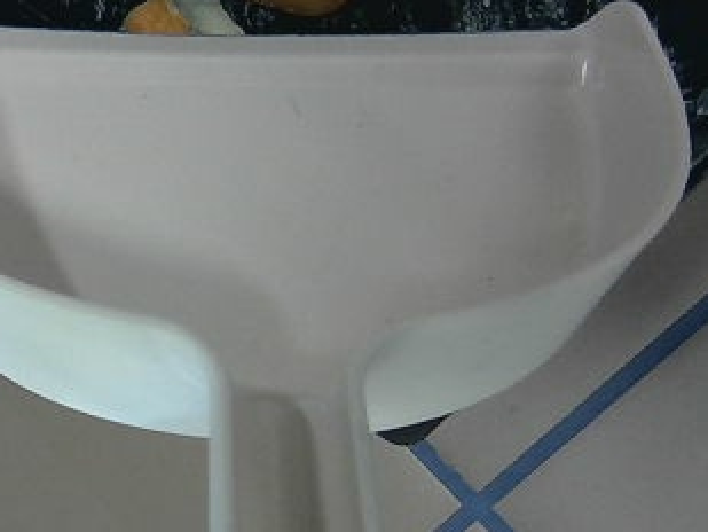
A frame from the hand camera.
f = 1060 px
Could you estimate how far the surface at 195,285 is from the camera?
That's 23.8 centimetres.
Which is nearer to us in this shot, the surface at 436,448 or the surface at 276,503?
The surface at 276,503 is in front.
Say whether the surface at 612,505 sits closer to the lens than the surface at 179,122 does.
no
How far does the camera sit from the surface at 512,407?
It's 53.9 centimetres away.
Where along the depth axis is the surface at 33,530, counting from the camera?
I'd estimate 57.8 centimetres.
